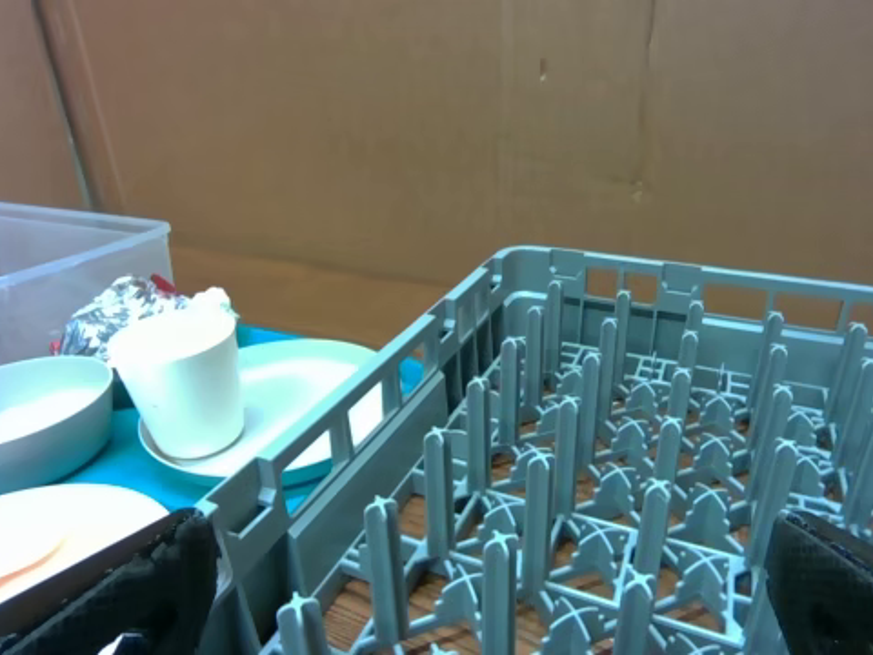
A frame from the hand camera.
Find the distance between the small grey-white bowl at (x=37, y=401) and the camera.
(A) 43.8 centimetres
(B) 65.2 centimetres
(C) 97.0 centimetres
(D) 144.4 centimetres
A

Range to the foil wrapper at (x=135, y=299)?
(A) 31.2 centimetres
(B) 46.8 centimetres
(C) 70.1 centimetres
B

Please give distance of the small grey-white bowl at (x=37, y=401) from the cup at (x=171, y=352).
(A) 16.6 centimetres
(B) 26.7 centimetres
A

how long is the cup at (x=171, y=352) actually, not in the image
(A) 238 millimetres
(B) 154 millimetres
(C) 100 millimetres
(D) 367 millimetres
C

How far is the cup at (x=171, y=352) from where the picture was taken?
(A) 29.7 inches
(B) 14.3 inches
B

